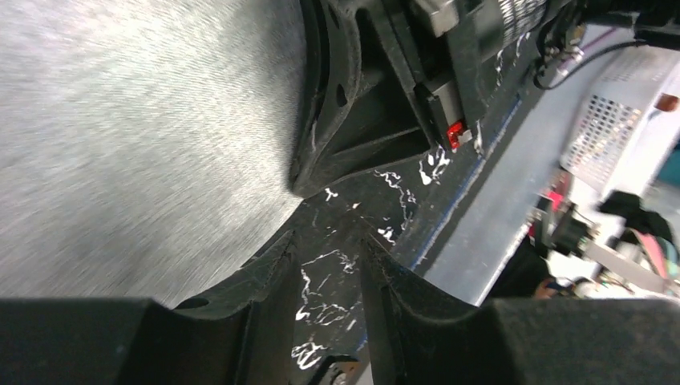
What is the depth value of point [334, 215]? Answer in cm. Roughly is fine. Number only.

25

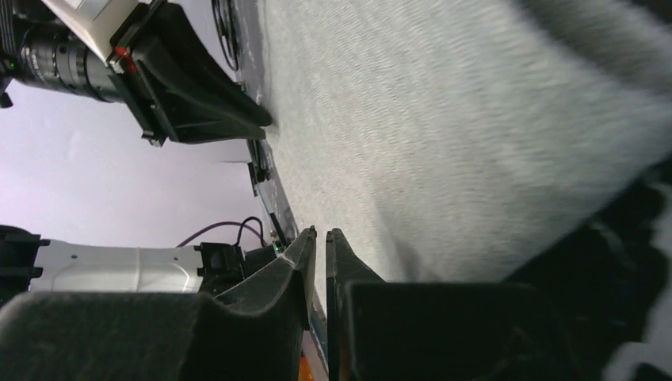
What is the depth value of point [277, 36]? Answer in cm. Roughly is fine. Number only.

26

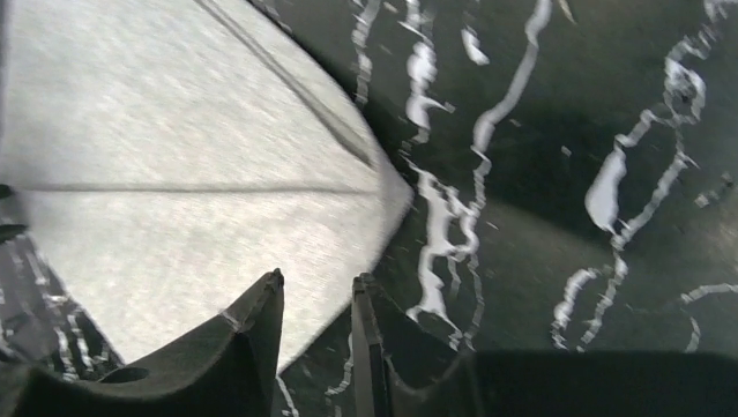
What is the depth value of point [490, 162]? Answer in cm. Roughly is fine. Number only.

18

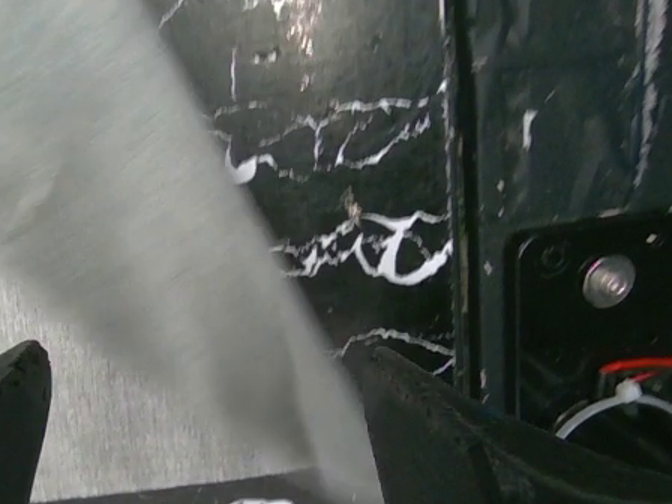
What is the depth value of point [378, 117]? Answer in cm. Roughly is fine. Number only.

23

